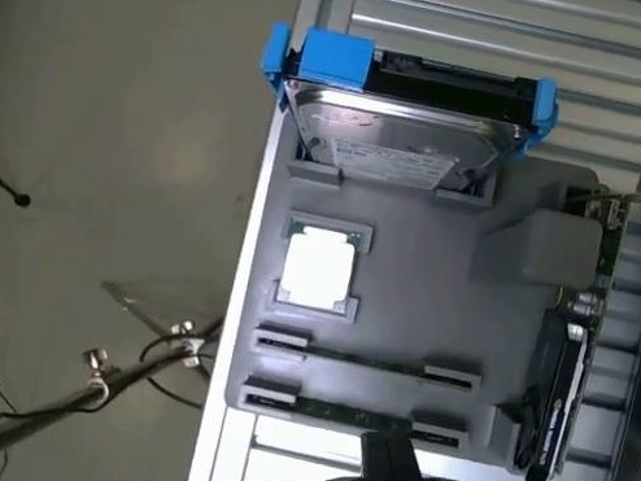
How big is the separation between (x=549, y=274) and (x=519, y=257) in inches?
0.56

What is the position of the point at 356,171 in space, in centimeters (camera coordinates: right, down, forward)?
(2.2, -4.1, 31.0)

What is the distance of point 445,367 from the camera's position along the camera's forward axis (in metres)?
0.329

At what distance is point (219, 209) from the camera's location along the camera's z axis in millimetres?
1235

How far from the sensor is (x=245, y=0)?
127.4cm

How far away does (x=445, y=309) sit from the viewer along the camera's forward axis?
332 millimetres

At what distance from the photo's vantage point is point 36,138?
129.0 centimetres

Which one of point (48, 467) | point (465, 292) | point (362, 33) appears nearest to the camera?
point (465, 292)

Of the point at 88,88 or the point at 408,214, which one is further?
the point at 88,88

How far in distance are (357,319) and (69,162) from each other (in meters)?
1.163

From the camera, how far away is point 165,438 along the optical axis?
47.26 inches

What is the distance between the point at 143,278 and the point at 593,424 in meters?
1.089

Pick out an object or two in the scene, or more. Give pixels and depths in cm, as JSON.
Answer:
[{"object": "grey tray", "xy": [452, 318], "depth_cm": 33.1}, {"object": "processor chip", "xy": [317, 266], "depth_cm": 32.7}, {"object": "green expansion card", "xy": [581, 318], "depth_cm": 25.8}, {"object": "blue caddy", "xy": [405, 136], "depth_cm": 22.1}]

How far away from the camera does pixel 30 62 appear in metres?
1.309

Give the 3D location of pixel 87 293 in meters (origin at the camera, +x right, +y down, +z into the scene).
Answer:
(-0.557, 0.128, 1.242)

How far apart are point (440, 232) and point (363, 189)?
0.058 m

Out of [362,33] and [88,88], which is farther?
[88,88]

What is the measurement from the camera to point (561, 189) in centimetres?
29.7
